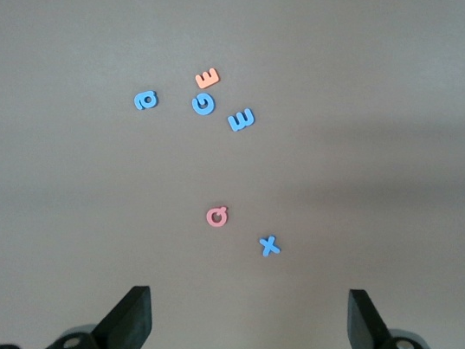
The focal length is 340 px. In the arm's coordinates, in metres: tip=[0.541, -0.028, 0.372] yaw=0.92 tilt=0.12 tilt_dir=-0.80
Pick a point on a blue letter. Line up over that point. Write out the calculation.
Blue letter: pixel (238, 122)
Spot straight below the gripper: (268, 167)
Error right in the picture ~ -0.045 m
Error up in the picture ~ 0.072 m
Picture right, in the arm's axes = (cos(yaw), sin(yaw)) = (cos(0.92), sin(0.92)) = (0.606, 0.796)
Picture up, in the arm's axes = (-sin(yaw), cos(yaw)) = (-0.796, 0.606)
Move = error right * picture right + error up * picture up = -0.045 * (0.606, 0.796) + 0.072 * (-0.796, 0.606) = (-0.085, 0.008) m
Goal = tip + move = (0.541, -0.028) + (-0.085, 0.008) = (0.456, -0.020) m
Distance to move = sqrt((-0.085)**2 + 0.008**2) = 0.085 m
Lined up before moving (within 0.02 m)? 0.085 >= 0.02, so no
